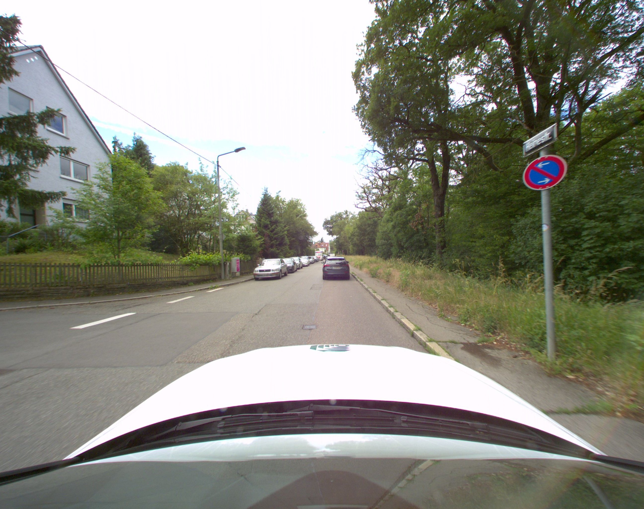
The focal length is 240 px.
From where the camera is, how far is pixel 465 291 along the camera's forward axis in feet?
18.7

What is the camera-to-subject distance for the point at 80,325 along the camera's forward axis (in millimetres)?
5418

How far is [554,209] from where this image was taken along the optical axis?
735 cm

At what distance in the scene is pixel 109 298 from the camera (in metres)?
8.70

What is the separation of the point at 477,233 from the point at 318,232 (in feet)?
142

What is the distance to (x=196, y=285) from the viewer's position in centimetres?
1231

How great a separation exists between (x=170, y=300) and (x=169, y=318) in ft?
10.8

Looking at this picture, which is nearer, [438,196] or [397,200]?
[438,196]

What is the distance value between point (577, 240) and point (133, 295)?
49.8ft

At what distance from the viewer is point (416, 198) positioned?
2099 centimetres

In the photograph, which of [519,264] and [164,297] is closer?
[164,297]

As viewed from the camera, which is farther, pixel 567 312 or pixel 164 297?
pixel 164 297

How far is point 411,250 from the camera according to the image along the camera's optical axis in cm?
2375

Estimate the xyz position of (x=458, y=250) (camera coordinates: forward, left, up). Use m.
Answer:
(16.90, -9.28, 0.15)

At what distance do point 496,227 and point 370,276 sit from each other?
7227mm

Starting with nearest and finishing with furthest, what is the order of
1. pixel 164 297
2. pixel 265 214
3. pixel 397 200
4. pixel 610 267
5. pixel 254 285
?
pixel 610 267
pixel 164 297
pixel 254 285
pixel 397 200
pixel 265 214

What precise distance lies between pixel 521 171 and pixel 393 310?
396cm

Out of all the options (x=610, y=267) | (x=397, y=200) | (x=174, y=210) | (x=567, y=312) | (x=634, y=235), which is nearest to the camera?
(x=567, y=312)

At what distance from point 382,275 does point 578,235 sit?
8.17m

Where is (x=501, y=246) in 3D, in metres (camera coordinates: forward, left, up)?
(10.30, -7.45, 0.28)

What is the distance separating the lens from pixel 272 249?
29.3m

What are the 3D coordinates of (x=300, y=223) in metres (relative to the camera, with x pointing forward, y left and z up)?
(46.46, 5.09, 5.64)

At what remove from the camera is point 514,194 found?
998cm
